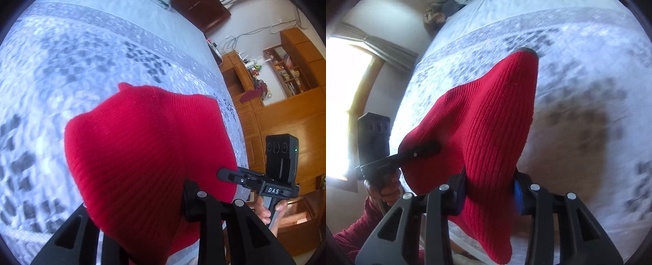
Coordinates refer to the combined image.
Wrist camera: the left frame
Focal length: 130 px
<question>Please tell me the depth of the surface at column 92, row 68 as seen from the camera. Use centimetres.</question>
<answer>19.1</answer>
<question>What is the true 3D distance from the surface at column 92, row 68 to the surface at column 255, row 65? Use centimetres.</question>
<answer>251.2</answer>
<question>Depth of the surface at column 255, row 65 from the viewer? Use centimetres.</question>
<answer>148.1</answer>
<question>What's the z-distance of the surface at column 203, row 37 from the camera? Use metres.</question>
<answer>1.038</answer>
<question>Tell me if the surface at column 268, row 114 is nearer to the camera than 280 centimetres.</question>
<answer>Yes</answer>
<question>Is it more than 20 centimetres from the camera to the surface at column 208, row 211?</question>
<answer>No</answer>
